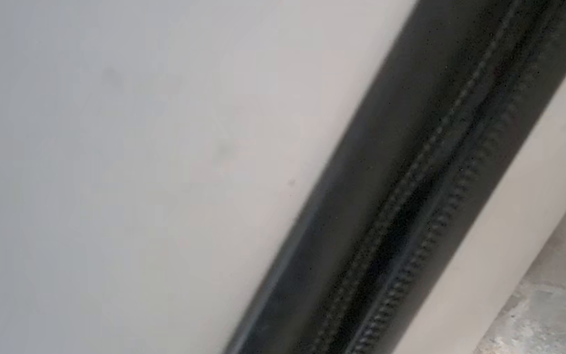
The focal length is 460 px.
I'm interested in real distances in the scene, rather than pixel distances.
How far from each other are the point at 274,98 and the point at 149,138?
1.3cm

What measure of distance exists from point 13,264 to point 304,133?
0.107ft

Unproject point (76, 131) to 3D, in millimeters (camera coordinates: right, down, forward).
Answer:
(-19, -3, 53)

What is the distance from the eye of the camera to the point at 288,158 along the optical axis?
0.06 meters

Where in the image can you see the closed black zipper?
(416, 230)

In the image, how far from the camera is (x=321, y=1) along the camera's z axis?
54 millimetres

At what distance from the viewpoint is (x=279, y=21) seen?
2.10 inches

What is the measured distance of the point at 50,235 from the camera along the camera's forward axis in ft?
0.18

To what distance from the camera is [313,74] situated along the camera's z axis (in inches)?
2.21

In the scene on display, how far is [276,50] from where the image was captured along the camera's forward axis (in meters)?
0.05

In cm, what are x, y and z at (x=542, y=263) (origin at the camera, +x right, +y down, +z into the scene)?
(10.2, 3.1, 16.3)

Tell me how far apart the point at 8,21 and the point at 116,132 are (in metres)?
0.01

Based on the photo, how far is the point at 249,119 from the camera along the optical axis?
0.06 m

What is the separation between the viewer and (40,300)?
0.189 ft
